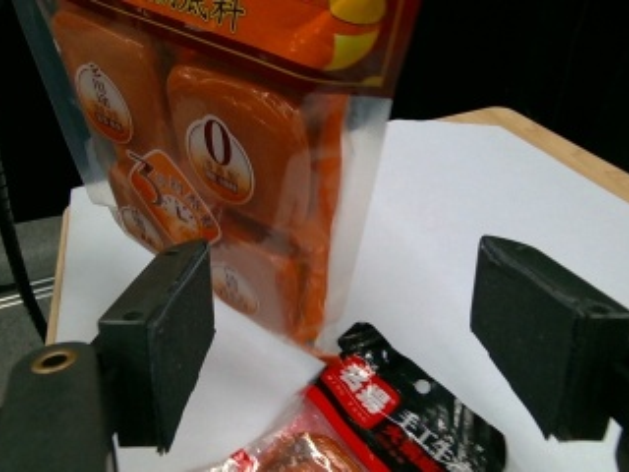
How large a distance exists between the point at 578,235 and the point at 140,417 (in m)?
0.401

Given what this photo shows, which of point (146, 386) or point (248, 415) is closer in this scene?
point (146, 386)

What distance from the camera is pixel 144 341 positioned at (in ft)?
0.216

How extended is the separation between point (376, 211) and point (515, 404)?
0.205 metres

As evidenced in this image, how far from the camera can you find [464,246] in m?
0.367

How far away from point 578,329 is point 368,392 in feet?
0.666

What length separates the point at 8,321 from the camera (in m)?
1.124

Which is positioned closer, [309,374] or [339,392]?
[339,392]

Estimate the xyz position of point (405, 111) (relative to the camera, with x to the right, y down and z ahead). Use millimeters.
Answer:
(302, -412, 1414)

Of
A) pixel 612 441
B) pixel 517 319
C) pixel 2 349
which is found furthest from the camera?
pixel 2 349

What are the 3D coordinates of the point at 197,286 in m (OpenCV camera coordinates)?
(-0.024, 0.010, 0.088)

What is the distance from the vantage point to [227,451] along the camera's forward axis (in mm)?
242

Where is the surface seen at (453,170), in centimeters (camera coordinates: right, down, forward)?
(14.8, -7.1, 45.9)

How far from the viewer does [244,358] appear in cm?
28.7

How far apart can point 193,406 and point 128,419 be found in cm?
21.2

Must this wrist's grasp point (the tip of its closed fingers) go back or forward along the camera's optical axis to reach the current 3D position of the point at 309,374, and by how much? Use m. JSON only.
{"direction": "forward", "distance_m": 0.165}

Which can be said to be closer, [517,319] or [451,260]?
[517,319]

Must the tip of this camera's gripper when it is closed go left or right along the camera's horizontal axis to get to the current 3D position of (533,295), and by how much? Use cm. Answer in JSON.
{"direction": "right", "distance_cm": 3.4}

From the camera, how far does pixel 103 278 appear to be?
1.145ft

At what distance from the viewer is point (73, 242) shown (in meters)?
0.384

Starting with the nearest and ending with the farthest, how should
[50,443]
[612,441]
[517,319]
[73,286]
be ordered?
[50,443] < [517,319] < [612,441] < [73,286]

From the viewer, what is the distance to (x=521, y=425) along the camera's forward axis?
24.8cm

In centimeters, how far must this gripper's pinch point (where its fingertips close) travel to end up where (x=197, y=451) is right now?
18.9

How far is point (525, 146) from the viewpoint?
19.52 inches

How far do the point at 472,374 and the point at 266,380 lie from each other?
0.132m

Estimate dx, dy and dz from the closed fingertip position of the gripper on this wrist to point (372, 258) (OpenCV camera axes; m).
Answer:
(0.041, 0.012, 0.246)

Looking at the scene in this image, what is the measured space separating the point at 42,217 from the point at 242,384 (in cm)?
140.1
